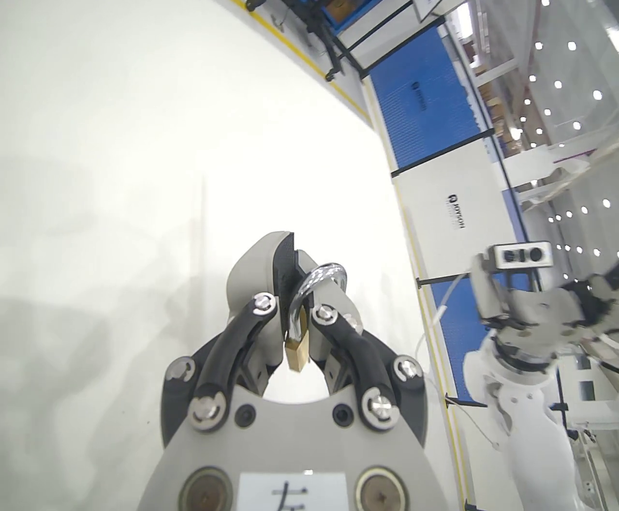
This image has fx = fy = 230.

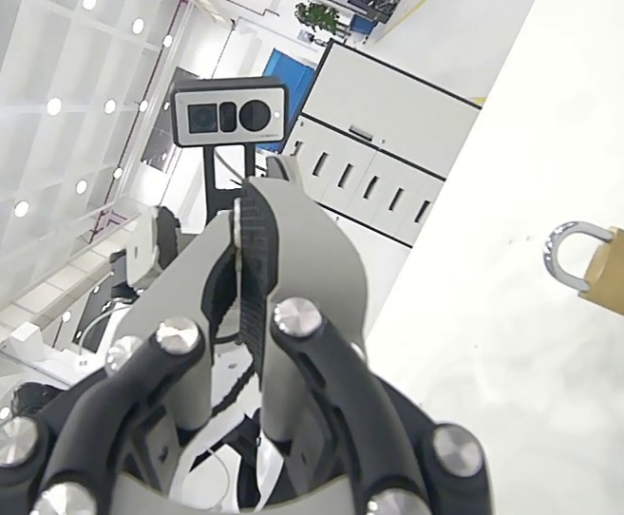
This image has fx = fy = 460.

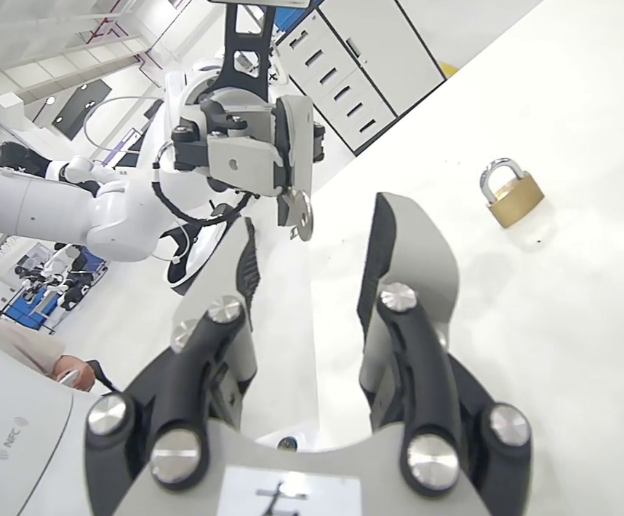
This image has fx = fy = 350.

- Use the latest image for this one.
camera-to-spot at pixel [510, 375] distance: 0.25 m
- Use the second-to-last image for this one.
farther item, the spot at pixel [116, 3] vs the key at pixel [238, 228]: the spot at pixel [116, 3]
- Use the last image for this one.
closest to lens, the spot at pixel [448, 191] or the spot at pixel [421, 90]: the spot at pixel [448, 191]
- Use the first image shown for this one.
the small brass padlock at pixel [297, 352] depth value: 0.12 m
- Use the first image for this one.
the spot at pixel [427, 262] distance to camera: 2.71 m
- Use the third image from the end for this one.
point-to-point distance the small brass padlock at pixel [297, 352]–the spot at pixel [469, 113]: 3.21 m
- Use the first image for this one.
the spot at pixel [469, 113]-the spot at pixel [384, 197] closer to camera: the spot at pixel [384, 197]
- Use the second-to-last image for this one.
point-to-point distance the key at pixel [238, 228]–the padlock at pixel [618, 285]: 0.25 m
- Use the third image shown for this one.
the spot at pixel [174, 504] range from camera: 0.05 m
